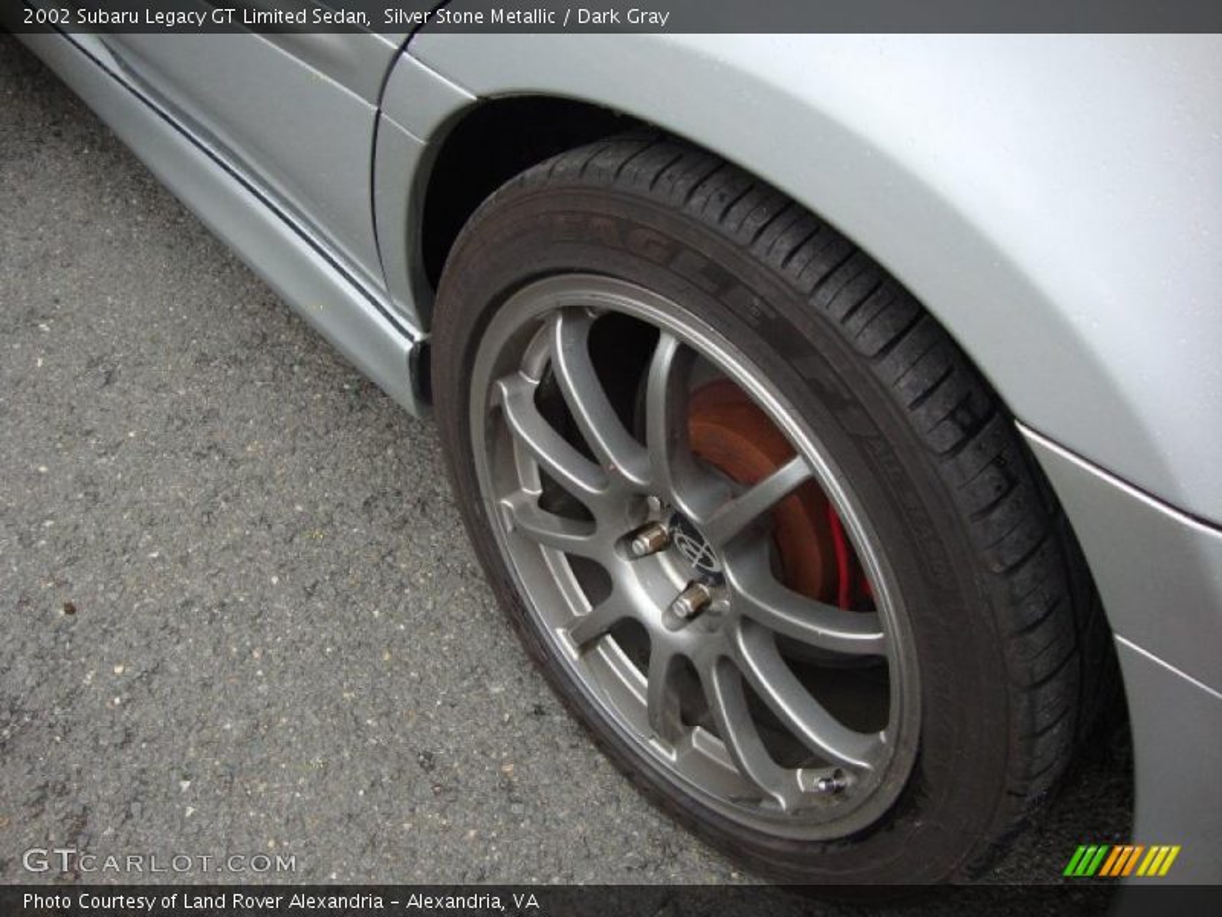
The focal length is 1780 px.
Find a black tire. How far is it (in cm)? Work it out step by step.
Location: (879, 440)
Opposite edges: (579, 153), (1050, 789)
Size in pixels = √((1050 - 579)² + (789 - 153)²) = 791 px
True size ≈ 56.0 cm
Distance from the camera = focal length · true size / size in pixels = 1780 · 56.0 / 791 = 126.0 cm
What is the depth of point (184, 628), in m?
1.782
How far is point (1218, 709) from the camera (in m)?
1.161
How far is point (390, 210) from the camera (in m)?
1.535
